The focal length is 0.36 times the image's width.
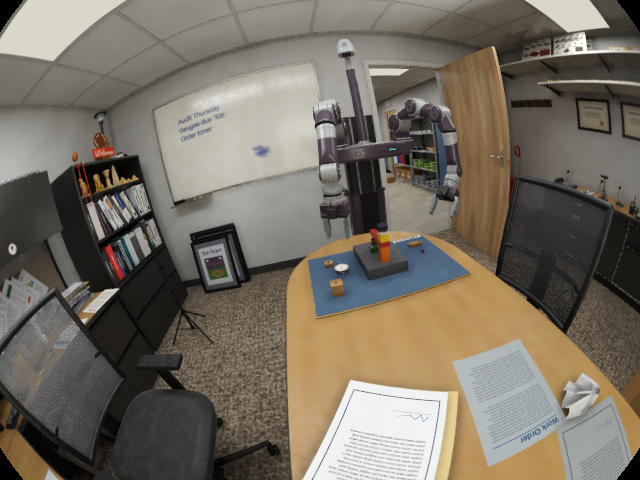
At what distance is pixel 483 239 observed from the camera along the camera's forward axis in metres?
2.008

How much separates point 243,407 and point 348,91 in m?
2.702

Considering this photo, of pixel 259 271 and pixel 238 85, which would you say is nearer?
pixel 238 85

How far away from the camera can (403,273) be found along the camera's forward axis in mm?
807

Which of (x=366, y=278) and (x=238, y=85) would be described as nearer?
(x=366, y=278)

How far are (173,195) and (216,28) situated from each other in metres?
1.698

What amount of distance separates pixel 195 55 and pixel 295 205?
187.8 centimetres

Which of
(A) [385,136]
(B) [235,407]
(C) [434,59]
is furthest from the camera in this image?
(A) [385,136]

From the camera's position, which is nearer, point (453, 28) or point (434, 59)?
point (453, 28)

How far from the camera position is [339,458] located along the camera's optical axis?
0.275 m

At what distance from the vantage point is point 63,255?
1.032m

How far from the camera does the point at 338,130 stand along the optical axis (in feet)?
3.382

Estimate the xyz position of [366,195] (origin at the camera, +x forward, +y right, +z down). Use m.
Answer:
(1.403, 0.291, -0.279)

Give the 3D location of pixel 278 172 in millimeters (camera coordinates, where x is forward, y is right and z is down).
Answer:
(2152, -404, -658)

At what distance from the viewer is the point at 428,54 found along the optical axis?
1789mm

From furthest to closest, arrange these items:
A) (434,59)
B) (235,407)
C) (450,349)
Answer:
(434,59)
(235,407)
(450,349)

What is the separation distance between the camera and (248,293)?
221.5 centimetres

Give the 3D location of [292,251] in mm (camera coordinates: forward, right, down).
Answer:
(2499, -301, 126)

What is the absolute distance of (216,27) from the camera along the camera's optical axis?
1120 millimetres

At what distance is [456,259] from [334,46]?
88.06 inches

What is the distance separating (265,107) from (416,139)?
441.7cm

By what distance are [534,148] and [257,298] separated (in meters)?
3.824

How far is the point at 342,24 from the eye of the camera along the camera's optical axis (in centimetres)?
148.0
